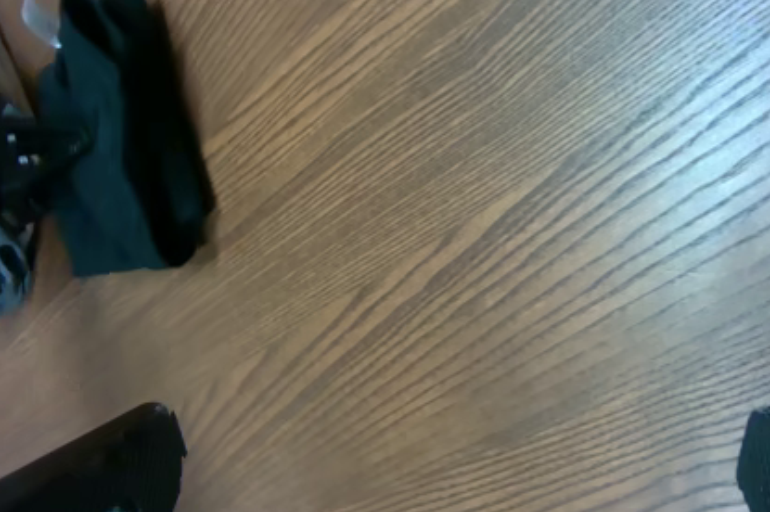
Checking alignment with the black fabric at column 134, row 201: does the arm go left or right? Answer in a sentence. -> Aligning the TCP with the black fabric at column 134, row 201 requires a shift to the left.
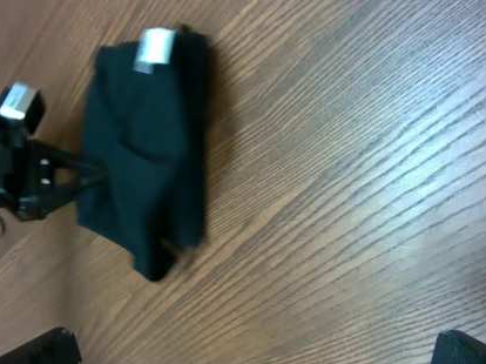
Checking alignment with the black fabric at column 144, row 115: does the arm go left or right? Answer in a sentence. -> Aligning the TCP with the black fabric at column 144, row 115 requires a shift to the left.
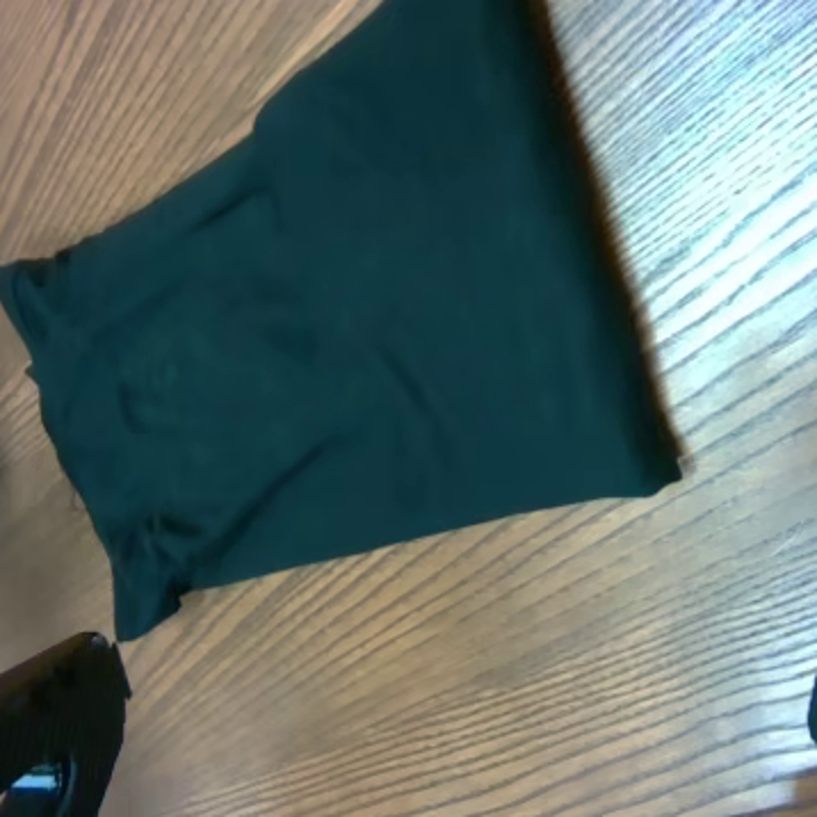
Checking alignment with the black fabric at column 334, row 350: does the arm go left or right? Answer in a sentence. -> Aligning the TCP with the black fabric at column 334, row 350 requires a shift to the left.
